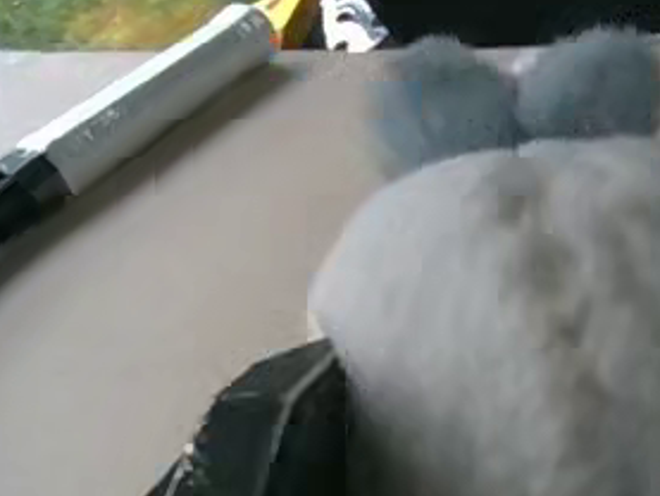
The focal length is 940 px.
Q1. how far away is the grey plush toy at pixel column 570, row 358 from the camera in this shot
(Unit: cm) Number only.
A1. 7.1

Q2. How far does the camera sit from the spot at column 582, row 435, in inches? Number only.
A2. 2.7

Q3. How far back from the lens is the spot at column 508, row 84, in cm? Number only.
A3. 10.1

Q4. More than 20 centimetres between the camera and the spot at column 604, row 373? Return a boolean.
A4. False

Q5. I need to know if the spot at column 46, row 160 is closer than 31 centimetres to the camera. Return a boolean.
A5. False

